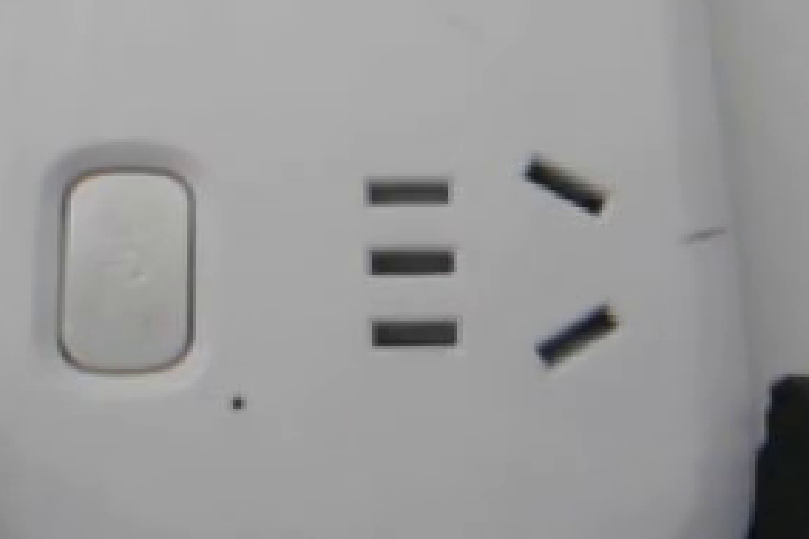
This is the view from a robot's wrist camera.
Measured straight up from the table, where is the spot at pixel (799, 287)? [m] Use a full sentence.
Relative to the table, the height of the spot at pixel (799, 287) is 0.000 meters.
